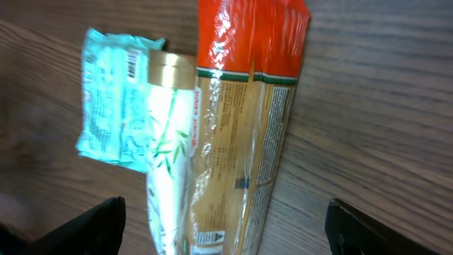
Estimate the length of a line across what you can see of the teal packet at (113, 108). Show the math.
Physical size ~ 12.6 cm
Edge pixels: (106, 162), (125, 34)
Size in pixels = sqrt((125 - 106)**2 + (162 - 34)**2) = 129 px
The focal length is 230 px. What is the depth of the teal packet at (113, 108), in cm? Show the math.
Depth = focal length * physical size / size in pixels = 230 * 12.6 / 129 = 22.5 cm
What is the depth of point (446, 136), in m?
0.156
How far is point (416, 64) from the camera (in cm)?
15.3
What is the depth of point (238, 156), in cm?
16.2
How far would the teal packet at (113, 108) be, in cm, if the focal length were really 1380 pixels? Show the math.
Depth = focal length * physical size / size in pixels = 1380 * 12.6 / 129 = 134.8 cm
